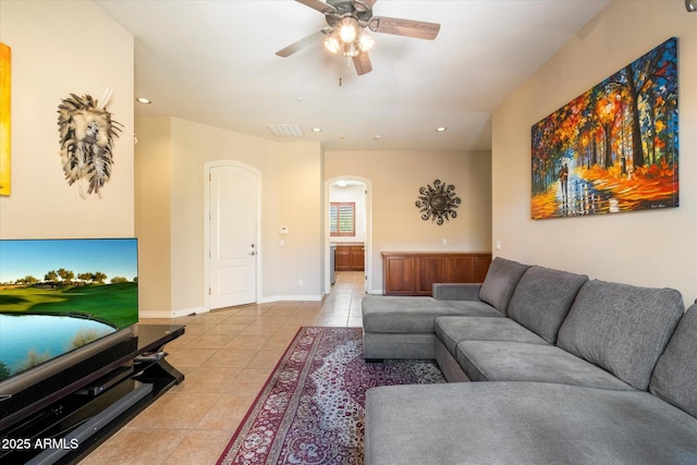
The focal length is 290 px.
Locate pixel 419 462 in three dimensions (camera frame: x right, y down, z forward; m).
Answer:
(0.22, 0.71, 0.89)

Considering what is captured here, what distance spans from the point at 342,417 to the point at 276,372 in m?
0.83

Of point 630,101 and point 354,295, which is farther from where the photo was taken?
point 354,295

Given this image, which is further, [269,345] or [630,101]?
[269,345]

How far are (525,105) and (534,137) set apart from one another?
463mm

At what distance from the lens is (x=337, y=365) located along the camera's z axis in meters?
2.59

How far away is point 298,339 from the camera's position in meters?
3.22

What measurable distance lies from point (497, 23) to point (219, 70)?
244cm

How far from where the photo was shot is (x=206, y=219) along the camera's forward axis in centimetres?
434

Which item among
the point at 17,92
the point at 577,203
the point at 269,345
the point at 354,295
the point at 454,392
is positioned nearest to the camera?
the point at 454,392

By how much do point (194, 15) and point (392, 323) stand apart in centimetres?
284

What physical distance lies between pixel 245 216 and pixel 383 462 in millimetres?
4344

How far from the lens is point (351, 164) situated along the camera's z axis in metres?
5.86

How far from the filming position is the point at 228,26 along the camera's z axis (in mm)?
2189

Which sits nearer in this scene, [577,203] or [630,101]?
[630,101]

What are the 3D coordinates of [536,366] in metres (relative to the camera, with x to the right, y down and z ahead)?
(1.02, 0.72, 1.56)

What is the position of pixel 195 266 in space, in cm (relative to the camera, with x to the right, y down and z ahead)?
(-224, 49, 423)

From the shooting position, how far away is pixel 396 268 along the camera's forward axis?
5344 millimetres

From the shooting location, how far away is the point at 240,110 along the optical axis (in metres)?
3.75

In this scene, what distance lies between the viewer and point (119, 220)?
2.15 metres

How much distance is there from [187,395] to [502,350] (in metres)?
2.19

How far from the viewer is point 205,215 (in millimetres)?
4332

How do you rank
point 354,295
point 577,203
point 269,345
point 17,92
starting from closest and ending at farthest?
point 17,92
point 577,203
point 269,345
point 354,295
